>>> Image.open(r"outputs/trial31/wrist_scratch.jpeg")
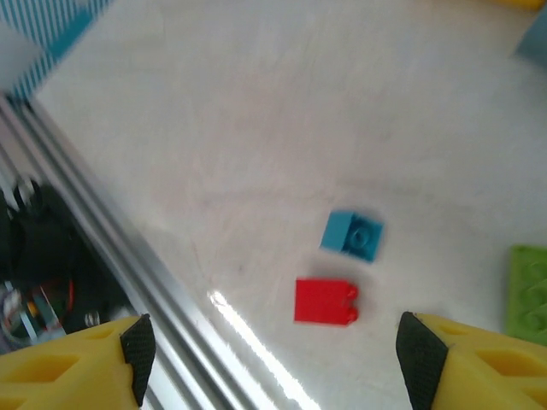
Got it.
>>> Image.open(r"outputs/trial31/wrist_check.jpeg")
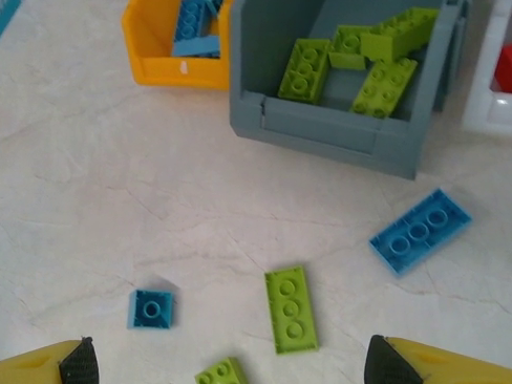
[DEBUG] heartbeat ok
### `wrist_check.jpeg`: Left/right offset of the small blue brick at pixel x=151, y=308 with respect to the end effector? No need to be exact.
64 mm left

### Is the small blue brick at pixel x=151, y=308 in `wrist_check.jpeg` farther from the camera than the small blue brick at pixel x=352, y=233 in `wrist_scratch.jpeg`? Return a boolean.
True

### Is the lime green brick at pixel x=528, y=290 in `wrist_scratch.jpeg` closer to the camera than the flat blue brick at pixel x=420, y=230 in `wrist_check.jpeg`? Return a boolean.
True

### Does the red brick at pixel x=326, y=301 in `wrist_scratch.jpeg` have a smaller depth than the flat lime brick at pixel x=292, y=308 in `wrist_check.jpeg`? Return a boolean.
True

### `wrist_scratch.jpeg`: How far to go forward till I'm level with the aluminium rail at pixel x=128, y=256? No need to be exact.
216 mm

